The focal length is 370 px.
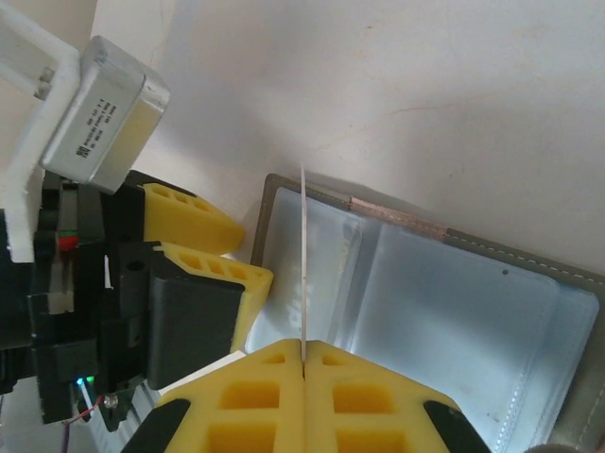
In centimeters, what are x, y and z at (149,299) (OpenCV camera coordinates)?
(-5.6, 2.7, 13.7)

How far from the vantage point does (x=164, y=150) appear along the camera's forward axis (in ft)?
0.986

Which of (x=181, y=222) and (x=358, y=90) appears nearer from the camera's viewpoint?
(x=358, y=90)

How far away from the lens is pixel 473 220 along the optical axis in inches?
5.21

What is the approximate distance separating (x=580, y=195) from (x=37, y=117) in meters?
0.166

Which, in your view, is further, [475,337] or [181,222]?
[181,222]

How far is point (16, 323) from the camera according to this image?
13.3 cm

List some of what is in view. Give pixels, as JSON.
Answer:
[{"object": "thin pale credit card", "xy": [302, 264]}]

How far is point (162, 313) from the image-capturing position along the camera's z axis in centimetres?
13.6

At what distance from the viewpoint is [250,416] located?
0.059 meters

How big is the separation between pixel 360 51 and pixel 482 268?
112mm

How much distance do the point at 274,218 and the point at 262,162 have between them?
1.44 inches

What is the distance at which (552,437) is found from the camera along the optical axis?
0.105m

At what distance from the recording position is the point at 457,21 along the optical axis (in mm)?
140

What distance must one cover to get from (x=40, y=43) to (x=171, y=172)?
0.604 ft

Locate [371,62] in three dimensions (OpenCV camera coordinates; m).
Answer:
(0.032, -0.074, 0.166)

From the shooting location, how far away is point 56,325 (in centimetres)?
12.5

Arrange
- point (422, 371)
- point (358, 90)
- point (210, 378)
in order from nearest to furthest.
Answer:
point (210, 378), point (422, 371), point (358, 90)
